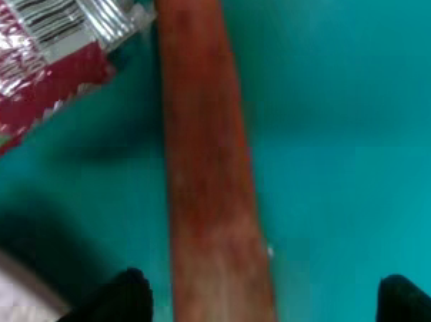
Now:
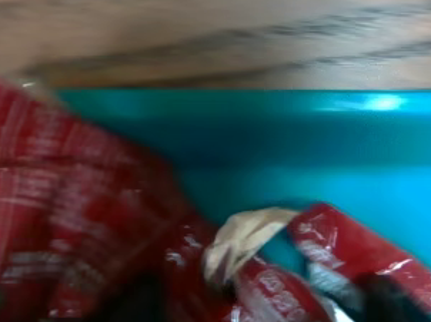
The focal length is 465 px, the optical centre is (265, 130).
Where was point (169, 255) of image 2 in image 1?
moved
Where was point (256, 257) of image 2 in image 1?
out of view
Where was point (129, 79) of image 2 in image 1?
out of view
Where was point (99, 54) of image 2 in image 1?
out of view
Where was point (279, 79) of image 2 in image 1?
out of view
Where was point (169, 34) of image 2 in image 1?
out of view
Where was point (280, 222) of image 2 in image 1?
out of view
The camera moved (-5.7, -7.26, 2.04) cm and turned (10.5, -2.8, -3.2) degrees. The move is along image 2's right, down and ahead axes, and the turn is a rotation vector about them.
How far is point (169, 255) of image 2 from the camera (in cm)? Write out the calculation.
Same point in image 1: it moved, so can't triangulate
Depth by eye ≈ 8.8 cm
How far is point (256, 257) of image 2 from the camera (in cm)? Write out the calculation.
Same point in image 1: out of view, so can't triangulate
Depth by eye ≈ 9.0 cm
